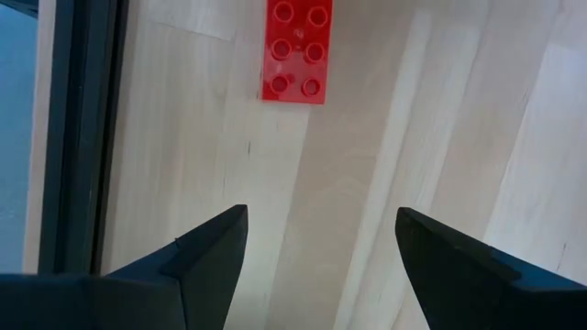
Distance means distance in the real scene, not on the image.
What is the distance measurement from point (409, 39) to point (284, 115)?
3.30 inches

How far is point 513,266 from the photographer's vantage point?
6.3cm

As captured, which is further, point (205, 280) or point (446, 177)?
point (446, 177)

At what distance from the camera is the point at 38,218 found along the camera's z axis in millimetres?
147

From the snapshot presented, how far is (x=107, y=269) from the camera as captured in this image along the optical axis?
167mm

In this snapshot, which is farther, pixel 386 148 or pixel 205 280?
pixel 386 148

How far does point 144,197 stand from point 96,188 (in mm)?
23

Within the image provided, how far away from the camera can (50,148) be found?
136mm

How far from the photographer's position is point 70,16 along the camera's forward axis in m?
0.13

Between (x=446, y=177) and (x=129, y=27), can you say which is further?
(x=446, y=177)

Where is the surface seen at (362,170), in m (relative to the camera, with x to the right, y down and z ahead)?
(0.040, 0.002, 0.180)

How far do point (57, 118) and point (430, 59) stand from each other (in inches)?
7.70

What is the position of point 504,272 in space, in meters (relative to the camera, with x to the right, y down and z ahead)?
(0.043, 0.021, 0.060)

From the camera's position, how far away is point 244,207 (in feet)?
0.34

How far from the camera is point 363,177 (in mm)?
181

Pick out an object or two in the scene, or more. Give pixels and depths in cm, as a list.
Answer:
- red block [295, 49]: 14.2 cm

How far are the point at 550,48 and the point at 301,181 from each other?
6.95 inches

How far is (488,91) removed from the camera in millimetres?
182
